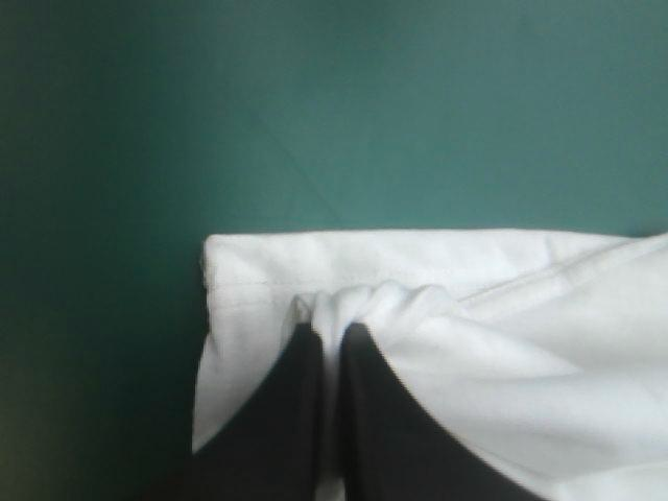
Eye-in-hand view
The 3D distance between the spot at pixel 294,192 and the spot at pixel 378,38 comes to 0.070 m.
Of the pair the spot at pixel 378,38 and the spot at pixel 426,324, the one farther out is the spot at pixel 378,38.
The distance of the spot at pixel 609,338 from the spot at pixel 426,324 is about 0.065 m.
